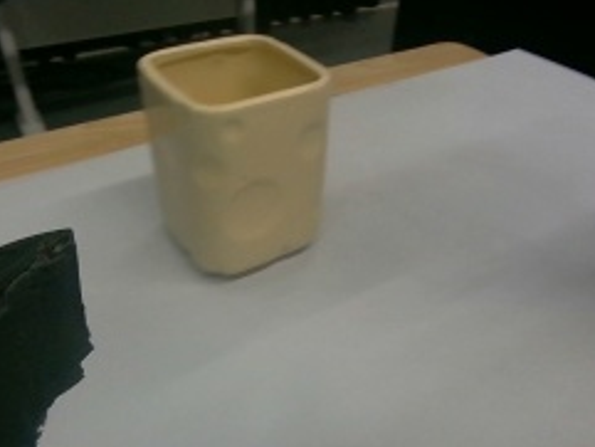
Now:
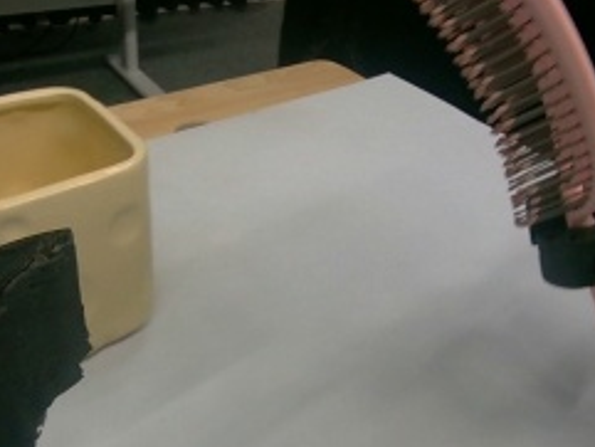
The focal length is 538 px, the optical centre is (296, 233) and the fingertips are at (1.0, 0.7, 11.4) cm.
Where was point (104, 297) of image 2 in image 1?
[286, 208]
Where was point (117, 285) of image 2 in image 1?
[297, 197]
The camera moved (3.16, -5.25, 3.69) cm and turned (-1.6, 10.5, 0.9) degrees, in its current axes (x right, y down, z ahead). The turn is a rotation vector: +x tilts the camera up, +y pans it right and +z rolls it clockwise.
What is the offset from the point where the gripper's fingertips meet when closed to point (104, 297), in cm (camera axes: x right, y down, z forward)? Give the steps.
Same point in image 1: (286, 208)
Lens distortion: small
Without the rotation = (286, 208) rotated by (1.6, -10.5, -0.9) degrees = (185, 193)
Shift in y = 193 − 297 = -104 px
Pixels from centre = 193 − 233 = -40 px
Depth = (focal length × move down − pixels from centre × move ahead) ÷ shift = (538 × (-5.25) − (-40) × 3.69) ÷ (-104) = (-2824.5 − (-147.6)) ÷ (-104) = -2676.9 ÷ (-104) = 25.7 cm
Right of the camera = (x − centre x) × depth ÷ focal length = (104 − 296) × 25.7 ÷ 538 = -9.2 cm
Down from the camera = (y − centre y) × depth ÷ focal length = (297 − 233) × 25.7 ÷ 538 = 3.1 cm
From the fingertips = (right, down, depth) − fingertips = (-9.2, 3.1, 25.7) − (1.0, 0.7, 11.4) = (-10.2, 2.4, 14.3) cm
If I closed now, would that point be between the fingertips? no
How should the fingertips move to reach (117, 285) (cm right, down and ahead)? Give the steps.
Same point in image 1: (297, 197)
Lens distortion: small
Without the rotation = (297, 197) rotated by (1.6, -10.5, -0.9) degrees = (197, 182)
Shift in y = 182 − 285 = -103 px
Pixels from centre = 182 − 233 = -51 px
Depth = (focal length × move down − pixels from centre × move ahead) ÷ shift = (538 × (-5.25) − (-51) × 3.69) ÷ (-103) = (-2824.5 − (-188.19)) ÷ (-103) = -2636.31 ÷ (-103) = 25.6 cm
Right of the camera = (x − centre x) × depth ÷ focal length = (117 − 296) × 25.6 ÷ 538 = -8.5 cm
Down from the camera = (y − centre y) × depth ÷ focal length = (285 − 233) × 25.6 ÷ 538 = 2.5 cm
From the fingertips = (right, down, depth) − fingertips = (-8.5, 2.5, 25.6) − (1.0, 0.7, 11.4) = (-9.5, 1.8, 14.2) cm
If I closed now, would that point be between the fingertips? no
